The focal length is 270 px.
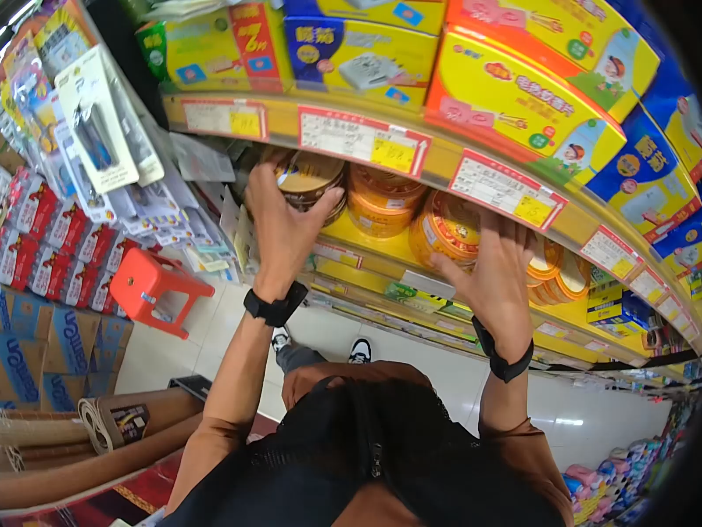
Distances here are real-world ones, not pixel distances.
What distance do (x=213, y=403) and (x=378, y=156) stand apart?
1.116 ft

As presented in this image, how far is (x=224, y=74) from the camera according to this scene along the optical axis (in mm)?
149

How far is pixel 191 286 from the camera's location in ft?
3.875

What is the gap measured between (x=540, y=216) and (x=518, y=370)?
17.6 cm

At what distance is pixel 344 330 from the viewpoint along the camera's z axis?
1297 mm

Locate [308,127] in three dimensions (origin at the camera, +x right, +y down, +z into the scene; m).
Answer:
(-0.029, -0.100, 0.180)

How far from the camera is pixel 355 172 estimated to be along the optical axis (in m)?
0.330

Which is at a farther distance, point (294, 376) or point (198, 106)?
point (294, 376)

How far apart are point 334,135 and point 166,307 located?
1596mm

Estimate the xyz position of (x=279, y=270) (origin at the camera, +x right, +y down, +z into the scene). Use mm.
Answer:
(-82, 9, 307)

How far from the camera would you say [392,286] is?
2.026 ft

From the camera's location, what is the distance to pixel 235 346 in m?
0.300

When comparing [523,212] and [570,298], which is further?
[570,298]

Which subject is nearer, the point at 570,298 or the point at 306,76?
the point at 306,76

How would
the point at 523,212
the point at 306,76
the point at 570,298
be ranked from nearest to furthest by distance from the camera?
the point at 306,76 → the point at 523,212 → the point at 570,298

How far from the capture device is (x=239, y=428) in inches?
11.28

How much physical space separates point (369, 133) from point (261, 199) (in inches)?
7.12

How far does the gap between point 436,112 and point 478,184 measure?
0.060m

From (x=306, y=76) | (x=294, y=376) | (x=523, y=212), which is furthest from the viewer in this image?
(x=294, y=376)

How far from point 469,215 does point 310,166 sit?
0.210 m

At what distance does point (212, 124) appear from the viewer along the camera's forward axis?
0.192 meters

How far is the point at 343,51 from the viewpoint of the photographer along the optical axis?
127 millimetres

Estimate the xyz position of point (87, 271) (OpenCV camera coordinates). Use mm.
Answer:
(-1239, 48, 822)
